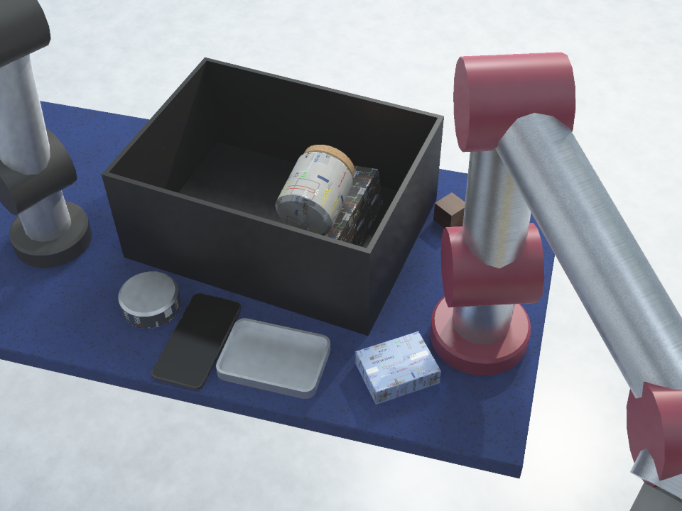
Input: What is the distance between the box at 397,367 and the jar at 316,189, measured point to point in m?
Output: Approximately 0.27 meters.
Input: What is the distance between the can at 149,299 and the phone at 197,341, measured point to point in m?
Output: Approximately 0.09 meters.
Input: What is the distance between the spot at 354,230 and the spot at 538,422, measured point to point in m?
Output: Approximately 0.87 meters.
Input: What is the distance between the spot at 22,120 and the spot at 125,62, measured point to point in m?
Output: Approximately 1.83 meters.
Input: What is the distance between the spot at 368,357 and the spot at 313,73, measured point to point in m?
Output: Approximately 1.81 meters.
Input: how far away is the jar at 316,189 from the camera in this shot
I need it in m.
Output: Depth: 1.24 meters.
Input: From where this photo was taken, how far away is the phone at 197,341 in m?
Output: The camera is 1.26 meters from the phone at 197,341.
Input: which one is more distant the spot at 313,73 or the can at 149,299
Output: Looks like the spot at 313,73.
